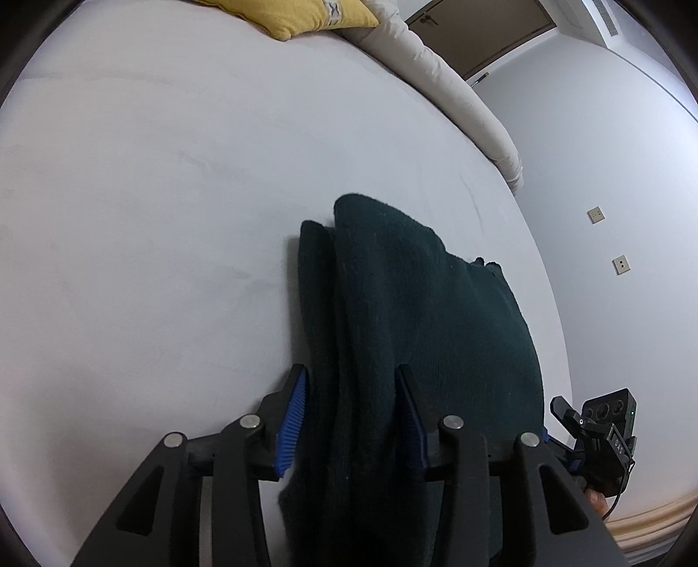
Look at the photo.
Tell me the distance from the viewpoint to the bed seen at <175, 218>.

10.7 cm

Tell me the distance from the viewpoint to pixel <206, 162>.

12.8 cm

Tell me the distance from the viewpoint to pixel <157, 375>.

8.3 cm

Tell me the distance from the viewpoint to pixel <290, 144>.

17.7 cm

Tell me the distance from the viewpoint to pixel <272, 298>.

12.8 cm

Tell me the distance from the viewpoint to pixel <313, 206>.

16.8 cm

